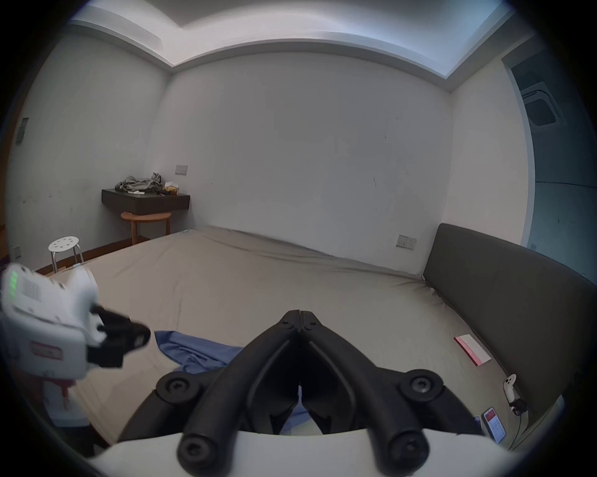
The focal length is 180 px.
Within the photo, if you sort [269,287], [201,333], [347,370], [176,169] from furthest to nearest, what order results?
[176,169], [269,287], [201,333], [347,370]

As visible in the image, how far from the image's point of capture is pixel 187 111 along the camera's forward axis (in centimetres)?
133.2

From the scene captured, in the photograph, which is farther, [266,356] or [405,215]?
[405,215]

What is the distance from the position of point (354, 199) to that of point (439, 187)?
0.795 metres

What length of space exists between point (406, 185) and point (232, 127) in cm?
157.1

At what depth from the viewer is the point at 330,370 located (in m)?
0.062

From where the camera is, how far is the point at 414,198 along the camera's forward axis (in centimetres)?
121.0

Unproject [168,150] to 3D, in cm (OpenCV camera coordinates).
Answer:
(-143.4, -97.9, 145.8)

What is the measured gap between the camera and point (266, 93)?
1205mm

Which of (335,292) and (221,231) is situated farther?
(221,231)

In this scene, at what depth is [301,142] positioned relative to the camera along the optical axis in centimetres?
126.4

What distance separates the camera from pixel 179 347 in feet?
1.110

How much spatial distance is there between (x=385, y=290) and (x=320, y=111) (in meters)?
1.403

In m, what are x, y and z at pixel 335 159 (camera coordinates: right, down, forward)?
(0.286, -0.614, 1.254)

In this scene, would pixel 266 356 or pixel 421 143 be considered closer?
pixel 266 356

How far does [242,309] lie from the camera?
57.8 cm

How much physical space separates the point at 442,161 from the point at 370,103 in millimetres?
786

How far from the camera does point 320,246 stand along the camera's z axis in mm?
1412

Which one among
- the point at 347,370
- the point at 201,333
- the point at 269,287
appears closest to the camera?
the point at 347,370

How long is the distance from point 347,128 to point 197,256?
138.6 centimetres

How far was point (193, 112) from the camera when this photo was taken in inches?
52.20

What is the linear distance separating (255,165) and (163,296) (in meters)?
1.193

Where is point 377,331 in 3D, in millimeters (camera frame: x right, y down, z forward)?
(307, 357, 576)
